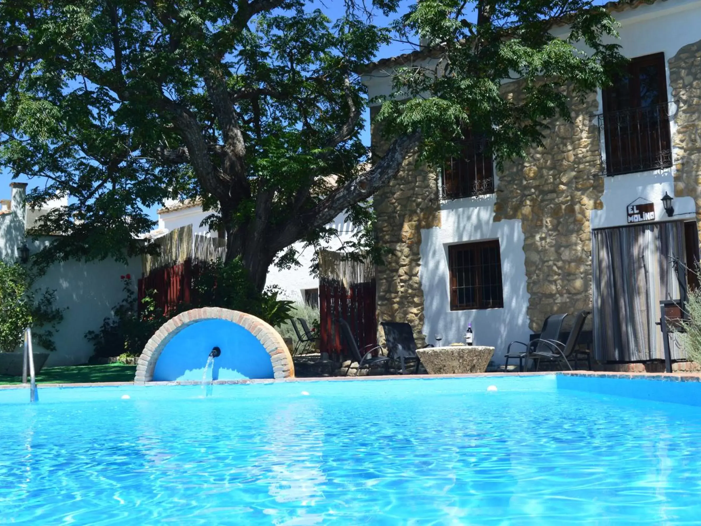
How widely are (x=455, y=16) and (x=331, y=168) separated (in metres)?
3.16

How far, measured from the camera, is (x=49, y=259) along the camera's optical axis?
14366 millimetres

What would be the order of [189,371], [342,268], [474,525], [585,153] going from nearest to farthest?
[474,525]
[189,371]
[585,153]
[342,268]

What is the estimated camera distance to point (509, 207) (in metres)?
12.4

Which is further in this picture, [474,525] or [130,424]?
[130,424]

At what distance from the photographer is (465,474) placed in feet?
11.9

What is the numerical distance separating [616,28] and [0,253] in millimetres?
12240

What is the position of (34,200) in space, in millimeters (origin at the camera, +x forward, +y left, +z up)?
(13938, 5827, 1160)

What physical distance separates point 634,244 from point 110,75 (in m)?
8.03

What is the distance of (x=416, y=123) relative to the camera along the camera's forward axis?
33.8 feet

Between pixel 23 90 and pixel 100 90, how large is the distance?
1290 millimetres

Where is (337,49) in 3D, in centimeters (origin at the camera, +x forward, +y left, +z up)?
(1238, 21, 352)

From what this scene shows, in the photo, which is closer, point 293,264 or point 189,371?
point 189,371

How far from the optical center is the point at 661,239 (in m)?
10.9

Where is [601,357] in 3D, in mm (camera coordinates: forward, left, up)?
(11235, -3791, -1428)

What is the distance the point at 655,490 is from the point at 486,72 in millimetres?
8910

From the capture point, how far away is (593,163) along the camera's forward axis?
38.1 ft

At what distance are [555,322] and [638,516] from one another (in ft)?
26.2

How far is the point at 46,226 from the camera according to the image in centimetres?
1461

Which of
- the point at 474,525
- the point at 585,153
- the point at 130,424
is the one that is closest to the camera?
the point at 474,525

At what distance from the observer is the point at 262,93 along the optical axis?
519 inches

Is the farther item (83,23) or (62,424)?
(83,23)

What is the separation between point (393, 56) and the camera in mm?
13151
